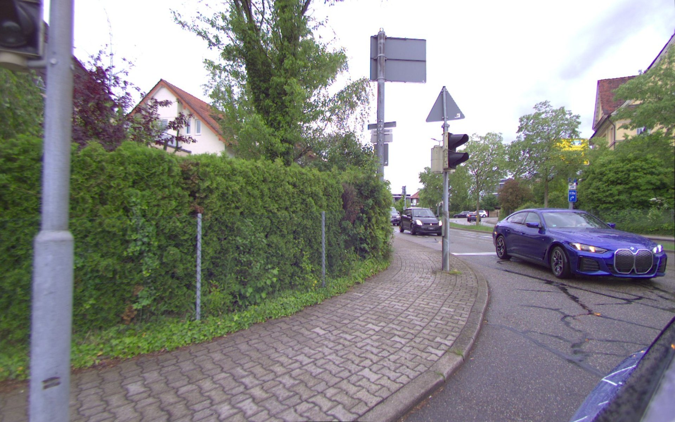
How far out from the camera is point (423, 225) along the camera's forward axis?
1858 cm

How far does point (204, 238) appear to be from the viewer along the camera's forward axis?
4.21m

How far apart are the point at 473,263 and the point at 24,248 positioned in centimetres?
837

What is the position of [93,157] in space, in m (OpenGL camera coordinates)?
(-2.42, 0.48, -3.53)

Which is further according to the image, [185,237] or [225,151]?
[225,151]

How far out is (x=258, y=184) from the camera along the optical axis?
4975 millimetres

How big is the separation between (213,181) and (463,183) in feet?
80.5

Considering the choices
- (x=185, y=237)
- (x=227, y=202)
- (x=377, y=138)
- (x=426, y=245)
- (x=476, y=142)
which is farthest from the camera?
(x=476, y=142)

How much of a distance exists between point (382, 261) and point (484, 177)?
763 inches

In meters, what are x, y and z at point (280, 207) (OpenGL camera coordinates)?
(-0.80, -0.01, -5.30)

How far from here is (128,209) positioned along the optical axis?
3668 millimetres

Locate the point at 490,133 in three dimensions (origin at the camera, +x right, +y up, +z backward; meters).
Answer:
(11.10, 4.99, -24.55)

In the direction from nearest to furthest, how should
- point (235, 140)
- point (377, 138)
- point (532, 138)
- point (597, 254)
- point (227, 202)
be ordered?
point (227, 202) < point (597, 254) < point (235, 140) < point (377, 138) < point (532, 138)

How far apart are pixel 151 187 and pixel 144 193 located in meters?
0.10

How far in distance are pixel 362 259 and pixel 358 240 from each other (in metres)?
0.40

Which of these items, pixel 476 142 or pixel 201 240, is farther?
pixel 476 142

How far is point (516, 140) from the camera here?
1935 centimetres

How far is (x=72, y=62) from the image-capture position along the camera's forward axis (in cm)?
185

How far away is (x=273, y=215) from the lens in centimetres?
517

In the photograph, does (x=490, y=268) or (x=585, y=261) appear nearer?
(x=585, y=261)

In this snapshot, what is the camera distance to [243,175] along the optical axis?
4.78 metres

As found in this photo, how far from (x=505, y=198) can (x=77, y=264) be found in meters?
51.7

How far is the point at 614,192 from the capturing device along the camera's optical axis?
2661 cm
